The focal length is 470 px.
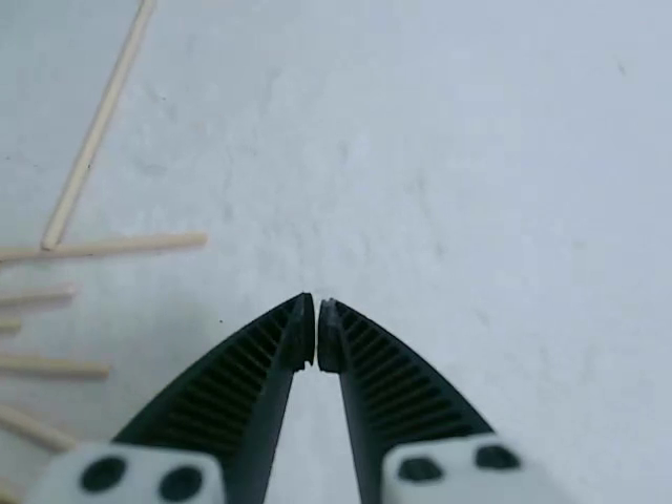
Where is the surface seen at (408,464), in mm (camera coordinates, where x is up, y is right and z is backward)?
(-34, 10, -76)

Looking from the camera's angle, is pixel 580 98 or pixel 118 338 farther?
pixel 580 98

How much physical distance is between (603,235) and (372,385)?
178mm

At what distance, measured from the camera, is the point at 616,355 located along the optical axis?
20.6 cm

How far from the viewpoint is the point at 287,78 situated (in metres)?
0.25

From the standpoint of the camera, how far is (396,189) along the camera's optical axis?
229 millimetres

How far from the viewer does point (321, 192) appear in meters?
0.23

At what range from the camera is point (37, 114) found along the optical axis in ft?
0.75

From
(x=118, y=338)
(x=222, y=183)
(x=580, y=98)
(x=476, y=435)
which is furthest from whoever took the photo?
(x=580, y=98)

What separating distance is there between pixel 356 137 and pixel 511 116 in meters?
0.08

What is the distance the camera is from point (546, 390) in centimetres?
19.8

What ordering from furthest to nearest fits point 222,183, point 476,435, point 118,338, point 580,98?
point 580,98
point 222,183
point 118,338
point 476,435

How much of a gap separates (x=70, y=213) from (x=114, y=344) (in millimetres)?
65

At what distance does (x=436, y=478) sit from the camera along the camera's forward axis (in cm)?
7.4

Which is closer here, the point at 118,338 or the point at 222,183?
the point at 118,338

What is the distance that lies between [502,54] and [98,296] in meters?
0.24

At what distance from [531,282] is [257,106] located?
0.16 meters

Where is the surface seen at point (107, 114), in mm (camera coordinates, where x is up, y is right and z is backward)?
(67, -117, -232)

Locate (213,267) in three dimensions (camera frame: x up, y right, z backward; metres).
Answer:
(-0.006, -0.058, -0.208)

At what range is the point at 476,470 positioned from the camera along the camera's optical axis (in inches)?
2.96

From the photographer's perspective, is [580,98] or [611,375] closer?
[611,375]

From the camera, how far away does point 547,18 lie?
28.1 cm

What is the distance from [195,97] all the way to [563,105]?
19.4 centimetres
